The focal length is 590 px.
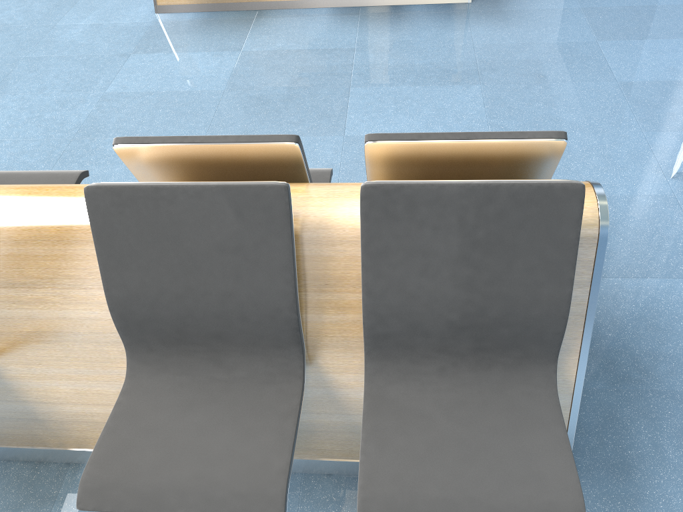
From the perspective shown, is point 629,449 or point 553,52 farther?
point 553,52

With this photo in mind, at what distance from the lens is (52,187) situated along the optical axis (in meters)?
1.58

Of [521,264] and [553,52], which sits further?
[553,52]

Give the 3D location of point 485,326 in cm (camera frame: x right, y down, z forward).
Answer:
(35, 17, 144)

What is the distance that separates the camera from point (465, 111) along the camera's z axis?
3147 mm

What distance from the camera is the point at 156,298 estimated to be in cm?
149

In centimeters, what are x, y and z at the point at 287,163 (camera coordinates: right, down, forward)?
(-14, -24, 156)

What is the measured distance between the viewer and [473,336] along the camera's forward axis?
4.82ft

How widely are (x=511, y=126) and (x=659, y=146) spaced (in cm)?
69

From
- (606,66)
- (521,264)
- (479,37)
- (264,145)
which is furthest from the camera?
(479,37)

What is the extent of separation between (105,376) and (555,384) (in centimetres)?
124

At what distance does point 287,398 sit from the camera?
1.54m

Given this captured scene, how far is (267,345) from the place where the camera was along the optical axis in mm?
1554

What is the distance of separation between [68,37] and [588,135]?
3485 millimetres

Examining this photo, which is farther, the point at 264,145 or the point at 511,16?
the point at 511,16

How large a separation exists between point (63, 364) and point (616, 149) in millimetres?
2529

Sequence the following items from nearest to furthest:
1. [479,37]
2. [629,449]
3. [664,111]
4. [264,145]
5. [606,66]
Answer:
[264,145]
[629,449]
[664,111]
[606,66]
[479,37]

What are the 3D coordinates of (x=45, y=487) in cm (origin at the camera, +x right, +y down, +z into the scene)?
(-91, 71, 181)

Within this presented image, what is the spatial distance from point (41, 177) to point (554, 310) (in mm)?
1911

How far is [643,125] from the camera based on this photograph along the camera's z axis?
2948mm

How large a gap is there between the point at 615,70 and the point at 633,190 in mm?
1090

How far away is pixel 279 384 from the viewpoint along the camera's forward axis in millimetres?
1566

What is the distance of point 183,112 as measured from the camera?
10.9ft
